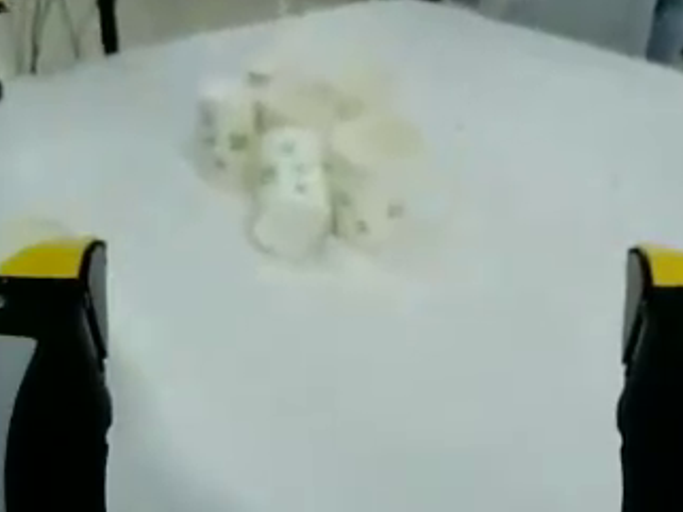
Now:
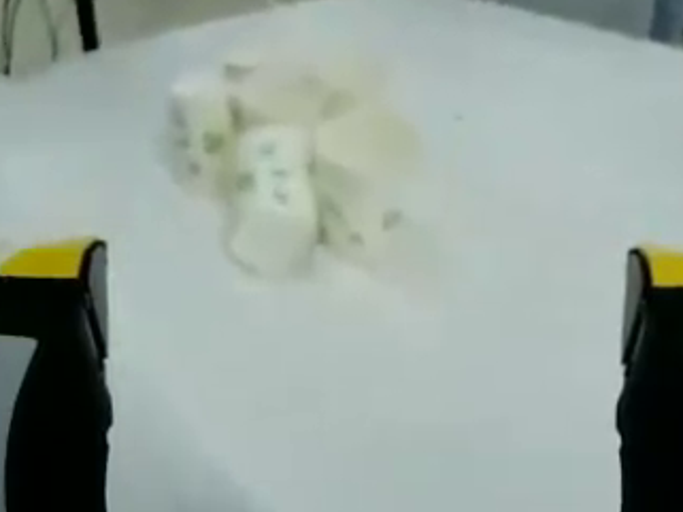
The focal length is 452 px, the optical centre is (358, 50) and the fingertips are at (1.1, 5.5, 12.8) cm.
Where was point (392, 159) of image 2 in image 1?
[401, 161]
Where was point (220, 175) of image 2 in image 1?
[245, 170]
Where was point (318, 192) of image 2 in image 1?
[332, 187]
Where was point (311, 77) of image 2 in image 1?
[325, 84]
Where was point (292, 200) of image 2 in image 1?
[310, 193]
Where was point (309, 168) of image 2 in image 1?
[325, 166]
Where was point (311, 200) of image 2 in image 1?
[326, 194]
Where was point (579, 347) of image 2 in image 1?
[578, 347]
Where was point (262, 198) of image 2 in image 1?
[284, 190]
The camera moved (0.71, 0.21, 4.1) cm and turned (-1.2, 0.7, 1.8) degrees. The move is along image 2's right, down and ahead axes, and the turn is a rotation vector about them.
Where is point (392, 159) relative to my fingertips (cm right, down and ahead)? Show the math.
In image 1: (401, 161)
Lens distortion: small
With the camera's turn undone = (401, 161) rotated by (1.2, -0.7, -1.8) degrees = (399, 150)
Shift in y = 150 - 159 = -9 px, too small to triangulate
Depth: about 26.6 cm
Right of the camera: about 2.1 cm
Down from the camera: about 6.6 cm
Offset = (right, down, depth) - fingertips = (2.1, 6.6, 26.6) - (1.1, 5.5, 12.8) = (1.0, 1.1, 13.8) cm
Between the fingers? no
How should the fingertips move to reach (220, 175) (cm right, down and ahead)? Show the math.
In image 1: (245, 170)
Lens distortion: too large to triangulate
Depth: about 33.5 cm
Right of the camera: about -10.9 cm
Down from the camera: about 9.9 cm
Offset = (right, down, depth) - fingertips = (-10.9, 9.9, 33.5) - (1.1, 5.5, 12.8) = (-12.0, 4.4, 20.7) cm
Between the fingers? no
